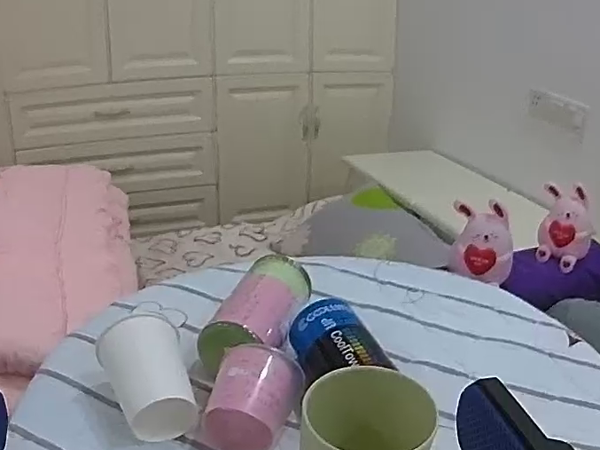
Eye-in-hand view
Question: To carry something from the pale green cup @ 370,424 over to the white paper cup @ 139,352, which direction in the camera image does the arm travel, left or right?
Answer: left

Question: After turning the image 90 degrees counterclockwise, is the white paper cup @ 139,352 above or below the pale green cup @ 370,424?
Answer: below

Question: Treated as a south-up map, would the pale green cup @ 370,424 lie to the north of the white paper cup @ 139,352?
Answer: yes

